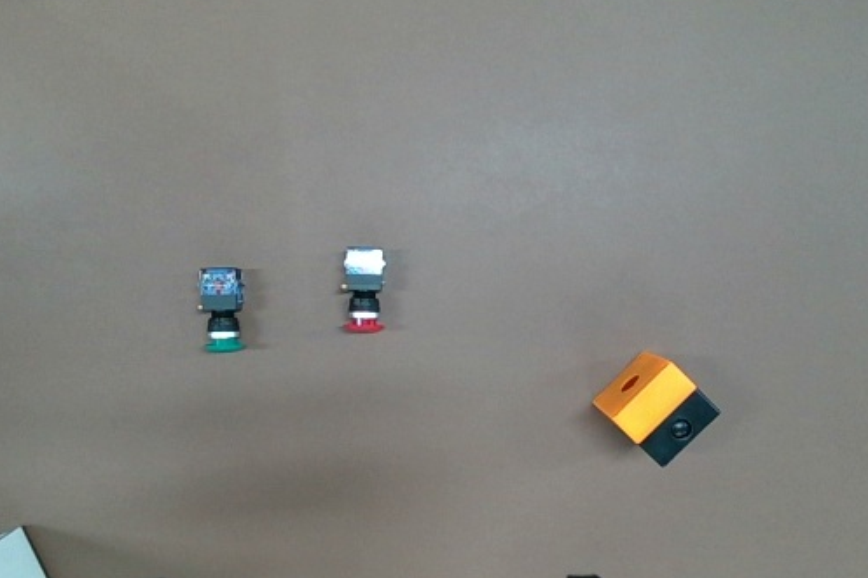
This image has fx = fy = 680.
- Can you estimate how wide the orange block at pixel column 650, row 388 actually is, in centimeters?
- About 7.1 cm.
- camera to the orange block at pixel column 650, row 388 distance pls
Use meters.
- About 0.584 m.
